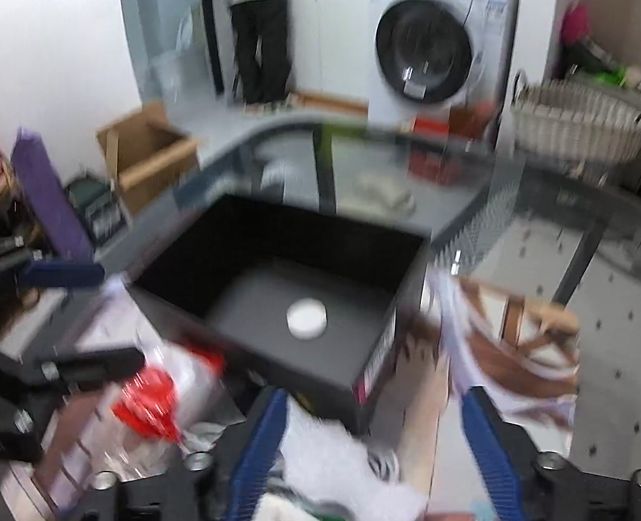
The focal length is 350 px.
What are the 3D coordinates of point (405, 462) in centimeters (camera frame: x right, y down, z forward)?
(4.7, 11.7, 17.5)

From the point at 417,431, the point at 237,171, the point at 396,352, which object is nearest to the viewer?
the point at 417,431

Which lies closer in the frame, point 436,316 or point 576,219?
point 436,316

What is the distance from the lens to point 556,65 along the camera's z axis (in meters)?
0.923

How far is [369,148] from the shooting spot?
1.784 feet

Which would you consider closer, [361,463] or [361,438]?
[361,463]

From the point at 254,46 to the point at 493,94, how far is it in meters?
1.337

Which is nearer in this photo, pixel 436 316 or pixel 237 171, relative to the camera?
pixel 436 316

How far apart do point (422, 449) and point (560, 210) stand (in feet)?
1.318

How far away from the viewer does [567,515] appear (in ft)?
0.133

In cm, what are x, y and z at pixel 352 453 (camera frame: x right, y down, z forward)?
(1.3, 9.0, 14.6)

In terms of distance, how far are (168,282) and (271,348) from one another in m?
0.094

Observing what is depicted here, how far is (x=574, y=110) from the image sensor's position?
0.921 m

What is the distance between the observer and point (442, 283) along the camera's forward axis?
0.273 metres

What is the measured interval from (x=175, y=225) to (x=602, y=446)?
2.803 feet

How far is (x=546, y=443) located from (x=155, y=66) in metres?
3.674

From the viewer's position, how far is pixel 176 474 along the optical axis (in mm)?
66

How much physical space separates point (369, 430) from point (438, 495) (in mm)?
59

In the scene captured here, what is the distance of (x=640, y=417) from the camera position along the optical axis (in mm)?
474

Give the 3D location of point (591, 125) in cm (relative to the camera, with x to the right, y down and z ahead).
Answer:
(71.3, -40.9, 69.2)

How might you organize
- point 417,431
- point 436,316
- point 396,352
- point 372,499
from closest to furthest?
point 372,499 → point 417,431 → point 396,352 → point 436,316

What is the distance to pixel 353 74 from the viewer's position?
157.6cm

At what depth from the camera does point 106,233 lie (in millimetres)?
1158
